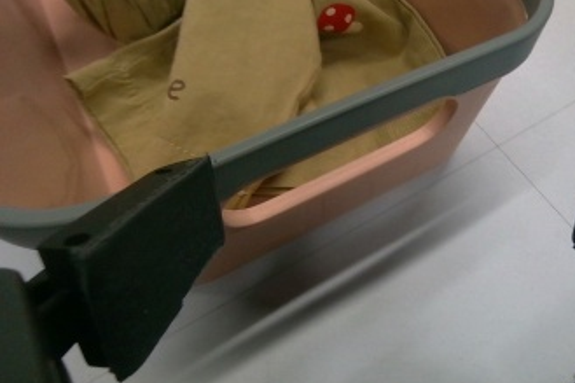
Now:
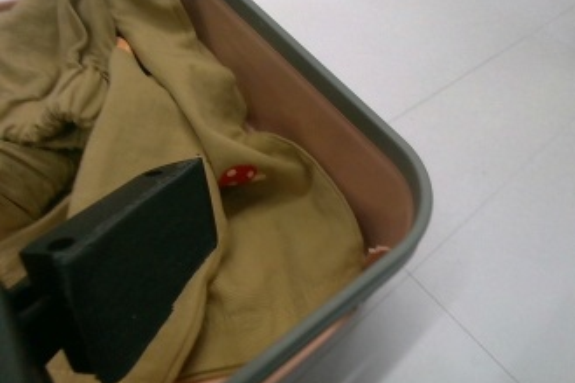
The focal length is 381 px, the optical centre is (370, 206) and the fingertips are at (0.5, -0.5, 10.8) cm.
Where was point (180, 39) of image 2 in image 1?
out of view
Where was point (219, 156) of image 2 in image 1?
out of view
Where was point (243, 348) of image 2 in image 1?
[324, 169]
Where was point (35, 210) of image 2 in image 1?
[154, 24]
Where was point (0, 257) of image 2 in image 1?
[125, 61]
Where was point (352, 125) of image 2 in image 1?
out of view
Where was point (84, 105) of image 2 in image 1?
out of view
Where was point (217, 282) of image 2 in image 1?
[308, 108]
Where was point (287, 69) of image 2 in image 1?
out of view
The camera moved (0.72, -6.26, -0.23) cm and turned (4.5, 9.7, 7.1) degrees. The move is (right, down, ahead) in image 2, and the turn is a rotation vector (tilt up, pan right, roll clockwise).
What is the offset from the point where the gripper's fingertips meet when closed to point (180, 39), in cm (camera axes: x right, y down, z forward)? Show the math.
In image 1: out of view, so can't triangulate
Estimated depth ≈ 22.2 cm
Right of the camera ≈ -11.2 cm
Down from the camera ≈ -9.9 cm
From the fingertips = (right, down, depth) − fingertips = (-11.2, -9.9, 22.2) − (0.5, -0.5, 10.8) = (-11.7, -9.4, 11.4) cm
Would closing now pinch that exact spot? no
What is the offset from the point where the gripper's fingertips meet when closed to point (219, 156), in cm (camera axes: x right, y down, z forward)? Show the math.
In image 1: out of view, so can't triangulate
Estimated depth ≈ 19.2 cm
Right of the camera = (x − centre x) × depth / focal length = (219 − 370) × 19.2 / 381 = -7.6 cm
Down from the camera = (y − centre y) × depth / focal length = (156 − 206) × 19.2 / 381 = -2.5 cm
From the fingertips = (right, down, depth) − fingertips = (-7.6, -2.5, 19.2) − (0.5, -0.5, 10.8) = (-8.1, -2.0, 8.4) cm
Would closing now pinch that exact spot? no
